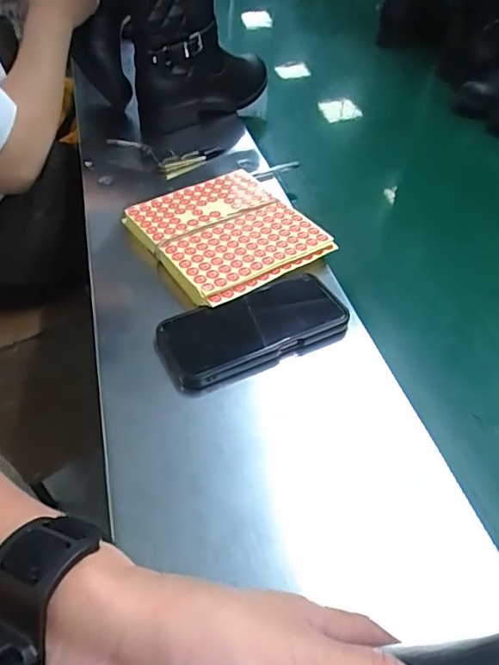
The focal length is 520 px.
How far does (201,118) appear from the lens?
2.691 ft

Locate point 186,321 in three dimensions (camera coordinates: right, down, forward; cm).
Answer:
(-5.8, -1.0, 47.8)

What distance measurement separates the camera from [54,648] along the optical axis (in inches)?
7.26

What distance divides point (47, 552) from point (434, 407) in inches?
13.67

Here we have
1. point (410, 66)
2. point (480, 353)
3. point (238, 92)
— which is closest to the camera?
point (480, 353)

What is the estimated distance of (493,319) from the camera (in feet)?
1.737

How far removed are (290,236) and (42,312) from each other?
496 mm

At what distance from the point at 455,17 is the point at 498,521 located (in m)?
0.917

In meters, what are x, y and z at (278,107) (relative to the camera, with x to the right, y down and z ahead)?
(0.052, -0.406, 0.938)

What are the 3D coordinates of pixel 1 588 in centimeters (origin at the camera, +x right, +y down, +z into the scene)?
(-9.4, 9.7, 19.6)

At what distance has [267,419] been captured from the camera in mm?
415

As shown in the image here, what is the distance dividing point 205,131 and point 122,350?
19.94 inches

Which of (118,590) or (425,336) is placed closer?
(118,590)

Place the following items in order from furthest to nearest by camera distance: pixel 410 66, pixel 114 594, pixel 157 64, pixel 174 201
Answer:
1. pixel 410 66
2. pixel 157 64
3. pixel 174 201
4. pixel 114 594

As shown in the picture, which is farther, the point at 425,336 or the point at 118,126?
the point at 118,126

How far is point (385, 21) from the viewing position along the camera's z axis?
114.9 cm

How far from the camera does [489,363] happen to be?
48.6 cm

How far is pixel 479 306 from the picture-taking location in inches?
21.24

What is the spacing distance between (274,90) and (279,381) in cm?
65.6

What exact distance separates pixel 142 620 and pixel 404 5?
1.301 m

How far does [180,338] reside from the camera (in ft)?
1.520

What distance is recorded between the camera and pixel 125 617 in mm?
179

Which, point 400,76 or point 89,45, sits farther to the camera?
point 400,76
